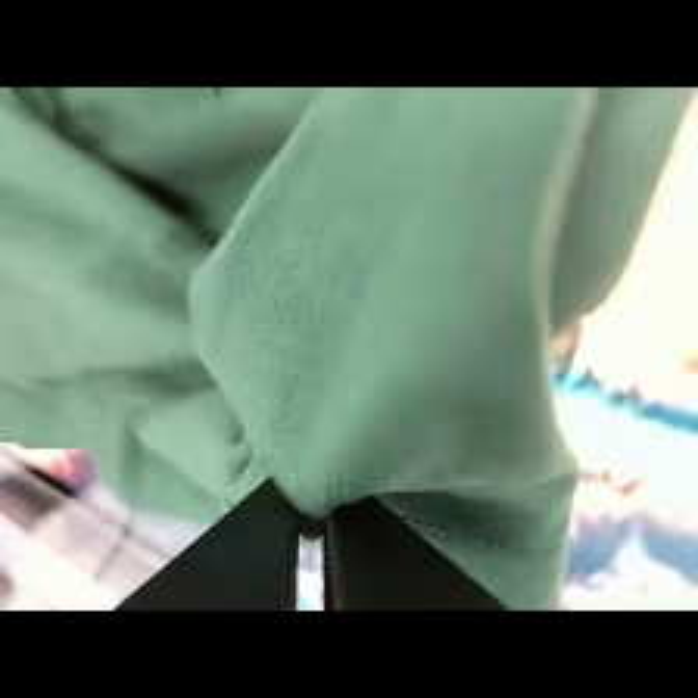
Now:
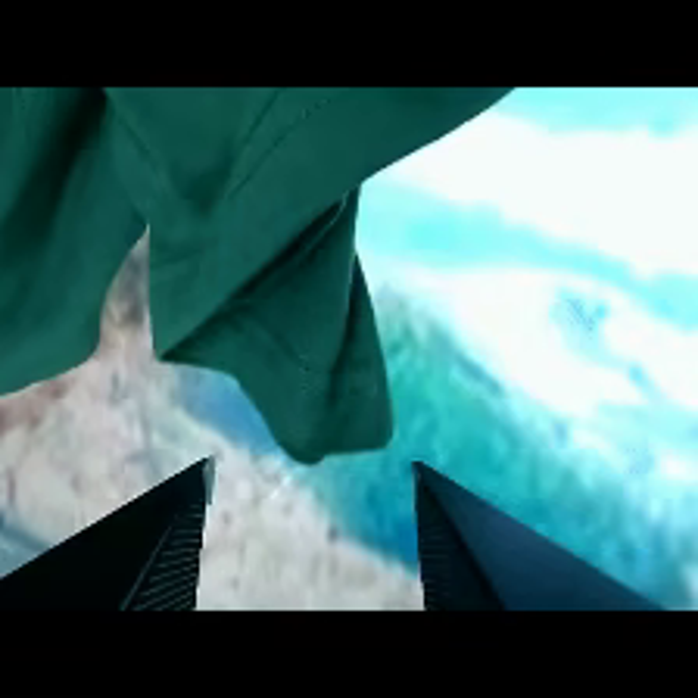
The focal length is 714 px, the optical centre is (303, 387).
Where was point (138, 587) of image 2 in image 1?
on the gripper
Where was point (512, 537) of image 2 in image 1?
on the gripper
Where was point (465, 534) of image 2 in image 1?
on the gripper
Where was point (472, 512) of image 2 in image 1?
on the gripper
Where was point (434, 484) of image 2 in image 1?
on the gripper
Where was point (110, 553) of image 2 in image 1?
on the gripper
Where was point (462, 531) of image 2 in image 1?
on the gripper
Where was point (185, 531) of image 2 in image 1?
on the gripper
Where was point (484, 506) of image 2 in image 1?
on the gripper
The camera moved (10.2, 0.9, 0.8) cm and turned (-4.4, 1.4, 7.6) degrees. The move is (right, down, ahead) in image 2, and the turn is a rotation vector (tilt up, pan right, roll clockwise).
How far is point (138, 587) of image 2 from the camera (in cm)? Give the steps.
In image 1: it moves with the camera, so can't triangulate
Depth by eye ≈ 14.1 cm
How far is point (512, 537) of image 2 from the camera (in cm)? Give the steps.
In image 1: it moves with the camera, so can't triangulate
Depth by eye ≈ 15.0 cm
